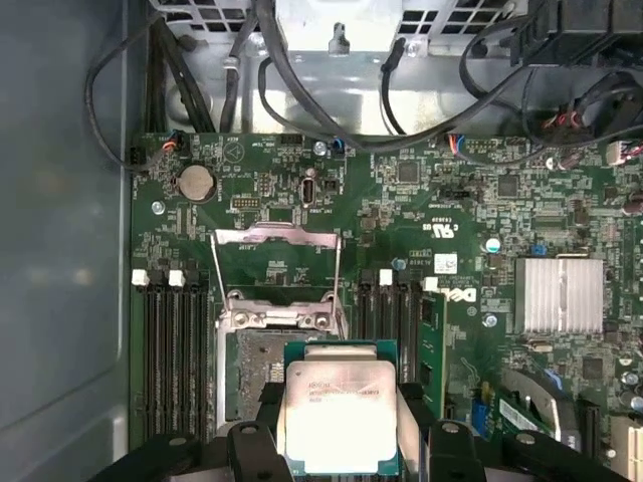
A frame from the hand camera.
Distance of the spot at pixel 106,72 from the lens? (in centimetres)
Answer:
20.8
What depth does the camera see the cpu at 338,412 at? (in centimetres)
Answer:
15.0
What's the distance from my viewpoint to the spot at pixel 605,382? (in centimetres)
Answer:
23.0
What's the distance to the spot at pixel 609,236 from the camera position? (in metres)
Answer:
0.230
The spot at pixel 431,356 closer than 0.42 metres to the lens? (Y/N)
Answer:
Y
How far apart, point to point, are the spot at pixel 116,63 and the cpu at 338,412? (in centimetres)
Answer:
21.1
